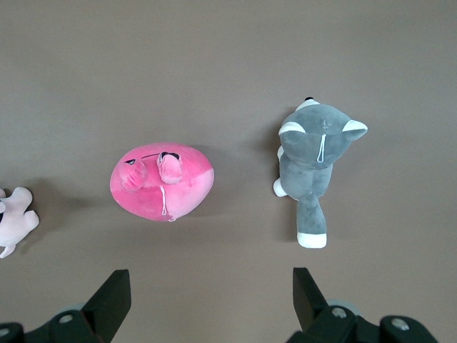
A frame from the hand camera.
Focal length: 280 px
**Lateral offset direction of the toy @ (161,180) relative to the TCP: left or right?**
left

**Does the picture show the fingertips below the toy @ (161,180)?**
yes

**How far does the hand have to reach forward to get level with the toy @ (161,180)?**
roughly 0.281m

